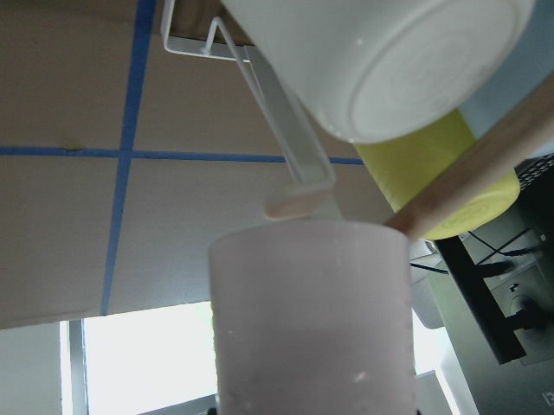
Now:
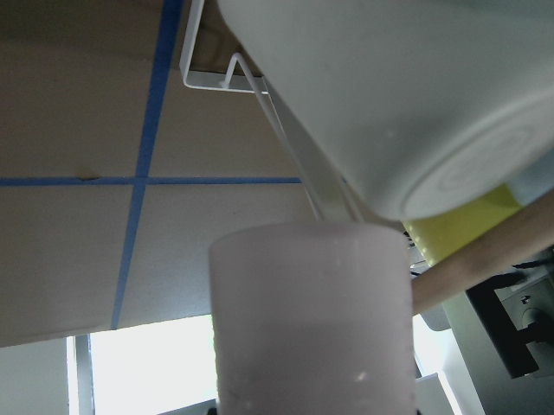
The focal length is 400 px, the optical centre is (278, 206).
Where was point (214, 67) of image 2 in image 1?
[195, 33]
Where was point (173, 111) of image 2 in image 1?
[156, 79]
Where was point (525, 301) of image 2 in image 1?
[513, 289]
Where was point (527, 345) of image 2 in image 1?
[515, 331]
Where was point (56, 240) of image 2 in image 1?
[42, 216]
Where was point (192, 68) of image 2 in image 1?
[173, 34]
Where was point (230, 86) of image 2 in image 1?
[211, 52]
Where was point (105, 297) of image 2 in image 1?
[93, 280]
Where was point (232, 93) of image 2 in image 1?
[214, 61]
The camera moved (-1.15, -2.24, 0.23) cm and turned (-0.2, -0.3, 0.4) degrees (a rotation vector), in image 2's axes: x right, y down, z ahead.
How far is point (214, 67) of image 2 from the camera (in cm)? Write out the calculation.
Same point in image 1: (195, 33)
Lens distortion: small
With the camera's turn undone = (195, 33) rotated by (0.2, 0.3, -0.4) degrees = (196, 32)
Disparity in y = 32 - 67 = -35 px
Pixels from centre = 32 - 206 = -174 px
Depth = (focal length * move down - pixels from centre * move ahead) / disparity = (400 * (-2.24) - (-174) * 0.23) / (-35) = (-896 - (-40.02)) / (-35) = -855.98 / (-35) = 24.5 cm
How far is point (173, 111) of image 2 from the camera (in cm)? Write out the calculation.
Same point in image 1: (156, 79)
Lens distortion: small
With the camera's turn undone = (156, 79) rotated by (0.2, 0.3, -0.4) degrees = (157, 79)
Disparity in y = 79 - 111 = -32 px
Pixels from centre = 79 - 206 = -127 px
Depth = (focal length * move down - pixels from centre * move ahead) / disparity = (400 * (-2.24) - (-127) * 0.23) / (-32) = (-896 - (-29.21)) / (-32) = -866.79 / (-32) = 27.1 cm
